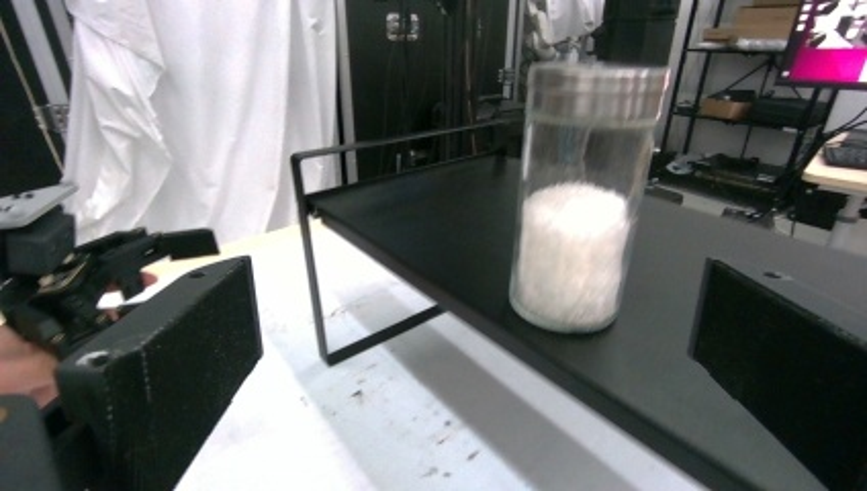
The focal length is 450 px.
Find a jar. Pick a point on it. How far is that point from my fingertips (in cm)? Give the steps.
Where the fingertips would meet: at (468, 278), depth ≈ 11.2 cm
Jar: at (594, 103), depth ≈ 14.3 cm
Ahead = object depth − fingertip depth = 14.3 − 11.2 = 3.1 cm
Right of the fingertips ≈ 4.3 cm
Down from the fingertips ≈ -5.4 cm
Distance = √(ahead² + right² + down²) = √(3.1² + 4.3² + (-5.4)²) = 7.6 cm
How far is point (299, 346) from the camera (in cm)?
40.2
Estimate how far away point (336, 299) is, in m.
0.471
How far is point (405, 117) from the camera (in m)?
2.069
